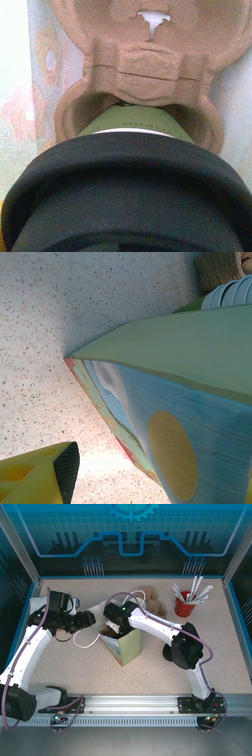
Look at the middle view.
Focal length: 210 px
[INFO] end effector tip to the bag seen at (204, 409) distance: 47 mm
